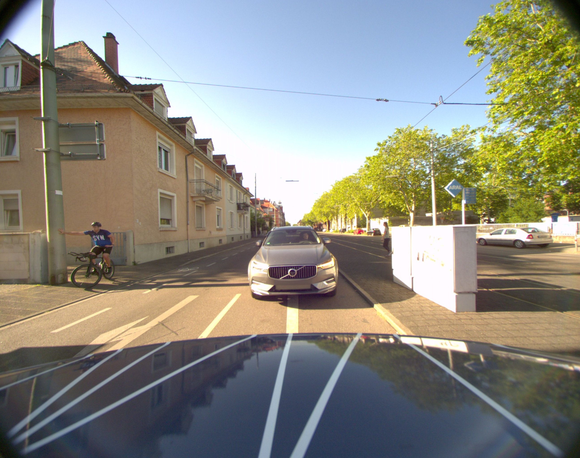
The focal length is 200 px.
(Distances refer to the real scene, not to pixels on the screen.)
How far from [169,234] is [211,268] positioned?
4564 mm

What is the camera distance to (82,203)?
30.3ft

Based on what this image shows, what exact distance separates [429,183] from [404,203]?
6.05 metres

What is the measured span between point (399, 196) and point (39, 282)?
1509 inches

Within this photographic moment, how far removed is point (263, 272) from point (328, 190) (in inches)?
2941

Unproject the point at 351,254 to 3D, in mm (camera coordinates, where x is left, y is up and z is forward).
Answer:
(-3522, -1336, 11845)

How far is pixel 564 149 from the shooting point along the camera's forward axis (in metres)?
11.5

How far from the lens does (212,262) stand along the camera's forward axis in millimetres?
11249

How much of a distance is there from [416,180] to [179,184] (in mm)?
29960

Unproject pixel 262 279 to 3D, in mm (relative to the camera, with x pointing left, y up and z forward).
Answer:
(542, -904, 3844)

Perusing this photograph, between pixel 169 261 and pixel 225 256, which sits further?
pixel 225 256

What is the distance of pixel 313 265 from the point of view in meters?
4.01

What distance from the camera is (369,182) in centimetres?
2774

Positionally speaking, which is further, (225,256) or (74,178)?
(225,256)

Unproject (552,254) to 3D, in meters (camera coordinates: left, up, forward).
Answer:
(-14.36, -1.29, 11.19)

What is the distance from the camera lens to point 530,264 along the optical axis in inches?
305

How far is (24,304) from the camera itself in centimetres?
486

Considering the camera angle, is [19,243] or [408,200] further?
[408,200]

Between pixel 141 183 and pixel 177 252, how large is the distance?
4611 millimetres

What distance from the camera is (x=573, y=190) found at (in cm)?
4060

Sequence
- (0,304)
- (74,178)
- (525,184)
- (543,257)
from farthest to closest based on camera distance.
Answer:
(525,184) → (543,257) → (74,178) → (0,304)

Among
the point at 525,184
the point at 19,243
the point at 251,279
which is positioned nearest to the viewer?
the point at 251,279

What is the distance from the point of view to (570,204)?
38.1 meters
